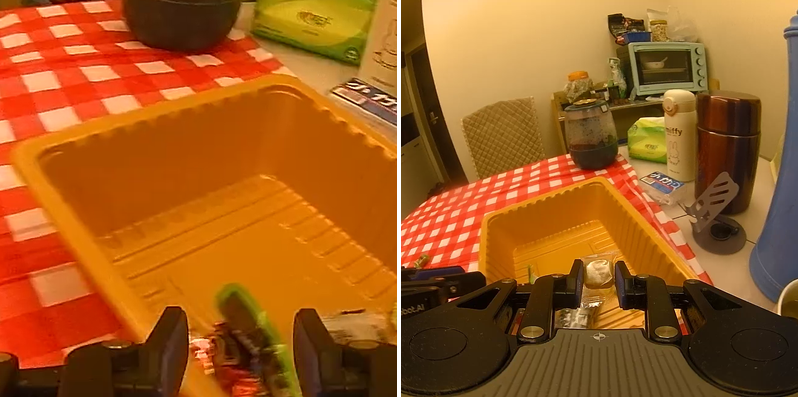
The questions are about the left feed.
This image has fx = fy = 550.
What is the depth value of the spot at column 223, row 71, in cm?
~52 centimeters
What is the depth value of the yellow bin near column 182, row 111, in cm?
~34 centimeters
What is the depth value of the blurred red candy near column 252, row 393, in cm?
~23 centimeters
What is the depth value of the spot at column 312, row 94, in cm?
~38 centimeters
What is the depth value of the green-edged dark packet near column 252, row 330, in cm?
~25 centimeters
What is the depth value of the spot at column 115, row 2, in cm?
~64 centimeters
